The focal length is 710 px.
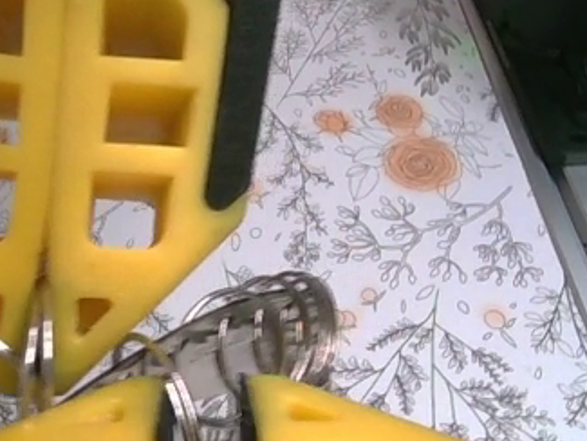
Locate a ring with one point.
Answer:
[183,429]

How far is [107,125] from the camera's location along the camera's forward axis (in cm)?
8.9

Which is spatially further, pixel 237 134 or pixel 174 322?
pixel 174 322

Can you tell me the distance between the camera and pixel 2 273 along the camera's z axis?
0.086 meters

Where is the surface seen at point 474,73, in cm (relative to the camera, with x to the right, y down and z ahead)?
(10.8, -8.9, 43.5)

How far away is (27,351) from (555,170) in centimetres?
34.8

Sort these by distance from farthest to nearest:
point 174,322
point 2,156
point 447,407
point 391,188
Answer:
point 391,188 > point 174,322 > point 447,407 > point 2,156

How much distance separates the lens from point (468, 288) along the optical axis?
340 mm

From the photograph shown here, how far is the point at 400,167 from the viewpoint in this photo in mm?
388

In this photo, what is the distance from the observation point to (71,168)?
3.31 inches

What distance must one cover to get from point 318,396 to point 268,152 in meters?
0.315

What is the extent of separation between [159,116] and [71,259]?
0.022 metres

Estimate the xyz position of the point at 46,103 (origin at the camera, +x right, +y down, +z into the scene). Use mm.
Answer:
(-30, -14, 81)

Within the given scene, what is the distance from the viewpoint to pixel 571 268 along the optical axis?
35.0 cm

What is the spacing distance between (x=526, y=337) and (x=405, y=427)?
26.4 centimetres

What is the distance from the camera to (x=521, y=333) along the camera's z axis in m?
0.327

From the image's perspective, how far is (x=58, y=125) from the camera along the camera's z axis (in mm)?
82

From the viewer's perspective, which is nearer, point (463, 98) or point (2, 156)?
point (2, 156)
